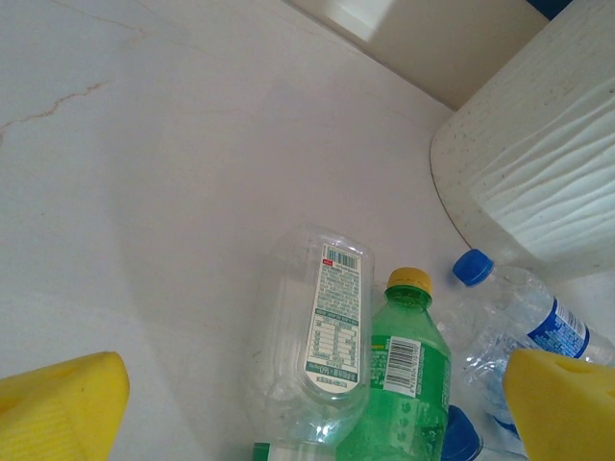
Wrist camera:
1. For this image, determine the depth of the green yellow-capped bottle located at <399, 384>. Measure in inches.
8 in.
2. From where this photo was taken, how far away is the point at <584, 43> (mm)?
269 mm.
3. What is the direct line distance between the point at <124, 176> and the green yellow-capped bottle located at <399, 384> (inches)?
8 in.
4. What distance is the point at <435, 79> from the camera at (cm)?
50 cm.
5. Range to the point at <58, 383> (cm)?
7 cm.
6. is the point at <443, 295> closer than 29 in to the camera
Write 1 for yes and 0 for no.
1
